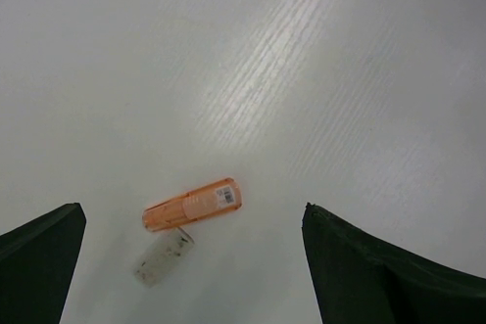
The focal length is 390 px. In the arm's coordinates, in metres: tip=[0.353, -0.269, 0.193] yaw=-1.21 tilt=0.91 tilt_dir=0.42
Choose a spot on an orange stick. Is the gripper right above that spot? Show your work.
Orange stick: pixel (191, 205)
Where the gripper would land: (211, 194)
Offset right in the image ≈ -0.016 m
Offset up in the image ≈ -0.009 m
Image right, in the arm's axes = (cos(yaw), sin(yaw)) = (cos(-1.21), sin(-1.21)) = (0.353, -0.936)
Image up, in the arm's axes = (-sin(yaw), cos(yaw)) = (0.936, 0.353)
Move = offset right * image right + offset up * image up = -0.016 * (0.353, -0.936) + (-0.009) * (0.936, 0.353) = (-0.014, 0.012) m
Goal = tip + move = (0.353, -0.269) + (-0.014, 0.012) = (0.339, -0.257) m
Length of the move = sqrt((-0.014)^2 + 0.012^2) = 0.018 m
Lined up (within 0.02 m)? 0.018 < 0.02, so yes
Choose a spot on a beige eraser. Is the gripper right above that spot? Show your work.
Beige eraser: pixel (162, 257)
Where the gripper would land: (211, 194)
Offset right in the image ≈ -0.042 m
Offset up in the image ≈ -0.054 m
Image right, in the arm's axes = (cos(yaw), sin(yaw)) = (cos(-1.21), sin(-1.21)) = (0.353, -0.936)
Image up, in the arm's axes = (-sin(yaw), cos(yaw)) = (0.936, 0.353)
Move = offset right * image right + offset up * image up = -0.042 * (0.353, -0.936) + (-0.054) * (0.936, 0.353) = (-0.065, 0.020) m
Goal = tip + move = (0.353, -0.269) + (-0.065, 0.020) = (0.288, -0.249) m
Length of the move = sqrt((-0.065)^2 + 0.020^2) = 0.068 m
Lined up (within 0.02 m)? 0.068 >= 0.02, so no
